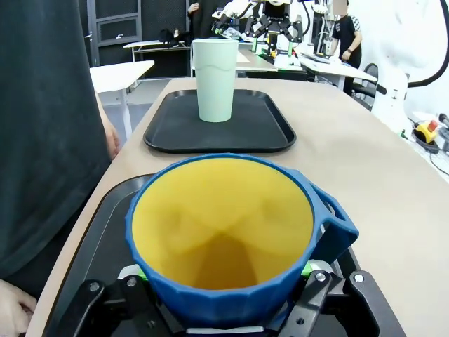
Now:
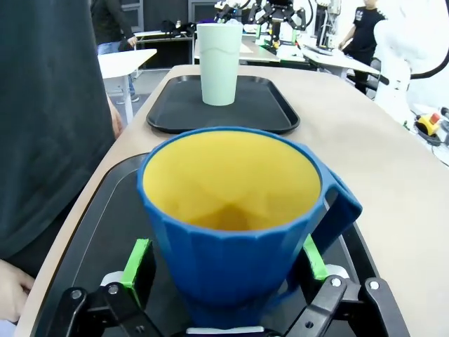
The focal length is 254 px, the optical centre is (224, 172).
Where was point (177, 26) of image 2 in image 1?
[175, 35]
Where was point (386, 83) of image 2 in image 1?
[384, 92]
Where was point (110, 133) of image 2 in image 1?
[105, 154]
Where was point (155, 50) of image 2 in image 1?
[152, 62]
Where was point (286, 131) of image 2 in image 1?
[282, 149]
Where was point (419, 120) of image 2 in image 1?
[417, 128]
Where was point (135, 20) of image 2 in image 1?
[133, 30]
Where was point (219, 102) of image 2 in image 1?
[215, 118]
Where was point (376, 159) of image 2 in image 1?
[373, 175]
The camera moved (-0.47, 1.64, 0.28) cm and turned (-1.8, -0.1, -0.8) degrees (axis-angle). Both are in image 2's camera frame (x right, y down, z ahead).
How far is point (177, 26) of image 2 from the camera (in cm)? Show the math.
Match in image 1: (175, 35)
Lens distortion: too large to triangulate
Depth by eye ≈ 372.7 cm
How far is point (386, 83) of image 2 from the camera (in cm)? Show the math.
Match in image 1: (384, 92)
Lens distortion: too large to triangulate
Depth by eye ≈ 70.1 cm
